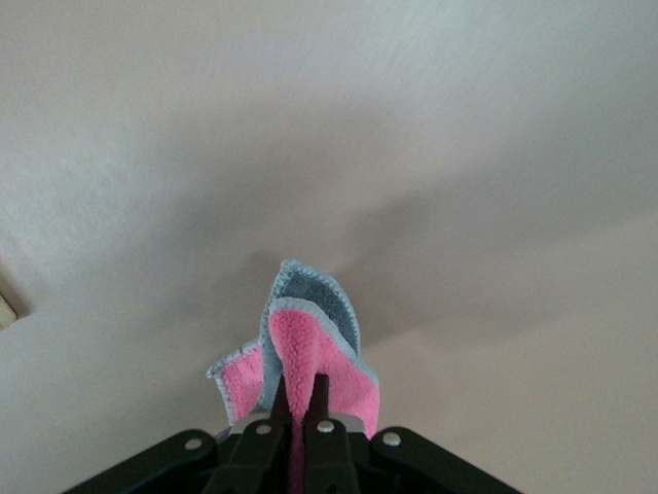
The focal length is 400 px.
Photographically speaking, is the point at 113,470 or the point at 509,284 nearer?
the point at 113,470

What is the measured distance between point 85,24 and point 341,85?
0.427 feet

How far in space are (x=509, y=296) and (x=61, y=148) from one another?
27.3cm

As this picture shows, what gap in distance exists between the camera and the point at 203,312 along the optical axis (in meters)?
0.252

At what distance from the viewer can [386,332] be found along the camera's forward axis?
254 mm

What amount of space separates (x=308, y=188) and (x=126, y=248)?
0.116 meters

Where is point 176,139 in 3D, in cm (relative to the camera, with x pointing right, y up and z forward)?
(-8.4, 5.9, 21.4)

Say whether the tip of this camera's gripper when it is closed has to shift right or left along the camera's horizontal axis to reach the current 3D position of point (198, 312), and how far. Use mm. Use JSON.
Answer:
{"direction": "left", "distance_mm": 73}

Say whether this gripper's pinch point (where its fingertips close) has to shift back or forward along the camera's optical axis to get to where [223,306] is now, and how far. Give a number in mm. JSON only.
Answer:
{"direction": "forward", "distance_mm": 87}

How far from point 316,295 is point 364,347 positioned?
89 millimetres

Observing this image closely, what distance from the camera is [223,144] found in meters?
0.215

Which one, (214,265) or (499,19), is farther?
(214,265)

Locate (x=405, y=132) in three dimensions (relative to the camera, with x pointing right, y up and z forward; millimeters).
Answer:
(39, 62, 211)

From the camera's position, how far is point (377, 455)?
0.347 ft

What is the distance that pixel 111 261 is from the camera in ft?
0.791

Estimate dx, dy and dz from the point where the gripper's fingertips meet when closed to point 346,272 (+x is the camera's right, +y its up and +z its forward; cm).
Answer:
(2.0, 4.6, 7.6)

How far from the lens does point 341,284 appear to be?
0.243 metres

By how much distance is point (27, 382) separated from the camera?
273 mm

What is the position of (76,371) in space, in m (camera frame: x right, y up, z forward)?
(-0.175, -0.084, 0.270)

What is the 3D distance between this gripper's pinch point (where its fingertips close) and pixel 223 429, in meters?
0.153

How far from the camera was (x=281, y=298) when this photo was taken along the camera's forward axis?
15.5 cm

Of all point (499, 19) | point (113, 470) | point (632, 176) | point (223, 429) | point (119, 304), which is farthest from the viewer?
point (223, 429)

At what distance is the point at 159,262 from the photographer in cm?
24.1

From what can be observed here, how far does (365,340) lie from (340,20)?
18.3 centimetres

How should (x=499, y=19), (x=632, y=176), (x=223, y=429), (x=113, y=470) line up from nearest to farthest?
(x=113, y=470)
(x=499, y=19)
(x=632, y=176)
(x=223, y=429)

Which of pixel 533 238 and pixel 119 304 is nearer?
pixel 533 238
